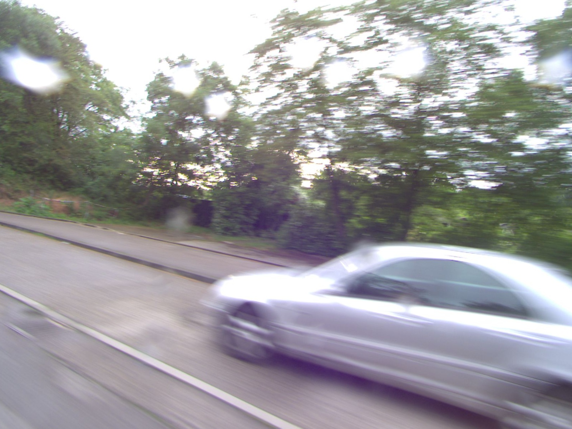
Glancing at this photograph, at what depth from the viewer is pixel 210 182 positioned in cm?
2212

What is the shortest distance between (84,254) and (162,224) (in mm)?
14241

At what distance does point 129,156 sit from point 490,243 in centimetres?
1934

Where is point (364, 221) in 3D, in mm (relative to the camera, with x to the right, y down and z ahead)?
(3573, 322, 16073)

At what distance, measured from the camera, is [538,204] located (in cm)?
1230

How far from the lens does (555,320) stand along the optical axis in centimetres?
257

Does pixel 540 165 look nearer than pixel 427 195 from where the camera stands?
Yes

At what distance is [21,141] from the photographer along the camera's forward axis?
63.8 ft

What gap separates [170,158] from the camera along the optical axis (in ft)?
71.3

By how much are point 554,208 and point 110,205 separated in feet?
77.0

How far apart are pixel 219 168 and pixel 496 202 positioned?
14798 mm

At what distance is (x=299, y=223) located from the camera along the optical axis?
1767 centimetres

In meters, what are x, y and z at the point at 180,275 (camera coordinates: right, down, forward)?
(-2.25, 1.24, 7.51)

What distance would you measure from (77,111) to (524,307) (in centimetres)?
2444

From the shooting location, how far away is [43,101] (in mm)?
20160

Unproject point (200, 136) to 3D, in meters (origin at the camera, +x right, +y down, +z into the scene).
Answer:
(-6.40, -5.60, 26.46)

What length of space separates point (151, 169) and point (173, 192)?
362cm

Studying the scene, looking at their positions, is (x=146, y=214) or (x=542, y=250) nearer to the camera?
(x=542, y=250)

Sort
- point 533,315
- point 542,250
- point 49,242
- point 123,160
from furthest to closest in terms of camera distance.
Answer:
1. point 123,160
2. point 542,250
3. point 49,242
4. point 533,315

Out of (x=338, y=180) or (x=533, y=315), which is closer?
(x=533, y=315)

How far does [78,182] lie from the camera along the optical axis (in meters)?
21.9

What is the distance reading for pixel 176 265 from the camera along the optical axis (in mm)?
8019

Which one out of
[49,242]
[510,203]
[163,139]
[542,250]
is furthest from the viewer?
[163,139]
